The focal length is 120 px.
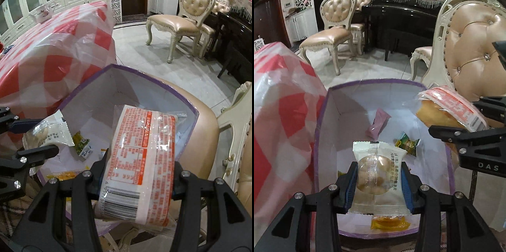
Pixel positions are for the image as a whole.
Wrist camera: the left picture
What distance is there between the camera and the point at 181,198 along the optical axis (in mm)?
62

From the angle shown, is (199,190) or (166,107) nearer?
(199,190)

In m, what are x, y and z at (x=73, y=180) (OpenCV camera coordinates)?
(-0.036, 0.037, 0.069)

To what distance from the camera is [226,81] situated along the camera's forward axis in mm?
981

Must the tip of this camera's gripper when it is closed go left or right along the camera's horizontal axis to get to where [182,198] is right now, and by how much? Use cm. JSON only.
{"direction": "right", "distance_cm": 2.3}

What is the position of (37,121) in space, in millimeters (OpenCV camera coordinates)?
(-117, -5, 125)

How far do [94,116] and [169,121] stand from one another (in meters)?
0.280

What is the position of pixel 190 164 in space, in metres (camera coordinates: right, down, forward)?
(0.171, 0.107, 0.277)

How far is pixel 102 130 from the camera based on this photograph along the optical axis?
0.313 m

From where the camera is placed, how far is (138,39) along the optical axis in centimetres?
142.2

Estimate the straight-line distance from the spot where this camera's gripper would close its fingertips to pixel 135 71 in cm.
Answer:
19.6

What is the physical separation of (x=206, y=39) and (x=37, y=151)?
172.0cm

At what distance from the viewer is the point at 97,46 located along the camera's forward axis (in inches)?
8.99

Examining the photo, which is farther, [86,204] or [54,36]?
[54,36]

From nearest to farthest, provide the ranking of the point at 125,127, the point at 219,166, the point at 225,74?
the point at 125,127 → the point at 219,166 → the point at 225,74

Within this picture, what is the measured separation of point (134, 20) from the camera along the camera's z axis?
1947 millimetres

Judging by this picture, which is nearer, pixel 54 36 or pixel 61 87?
pixel 54 36

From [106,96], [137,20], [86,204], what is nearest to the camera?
[86,204]

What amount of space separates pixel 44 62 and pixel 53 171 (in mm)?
240

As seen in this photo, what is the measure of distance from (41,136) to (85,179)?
92 millimetres

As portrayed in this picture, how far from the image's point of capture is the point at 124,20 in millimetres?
1967

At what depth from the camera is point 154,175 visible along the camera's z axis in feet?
0.226

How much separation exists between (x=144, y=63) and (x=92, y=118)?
1.096 meters

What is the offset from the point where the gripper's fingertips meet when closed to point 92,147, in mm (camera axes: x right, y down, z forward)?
(-97, 23, 163)

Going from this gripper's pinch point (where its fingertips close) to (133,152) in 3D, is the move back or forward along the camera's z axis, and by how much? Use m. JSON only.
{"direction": "back", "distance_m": 0.051}

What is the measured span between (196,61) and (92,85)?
1.486 m

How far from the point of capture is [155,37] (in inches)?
56.62
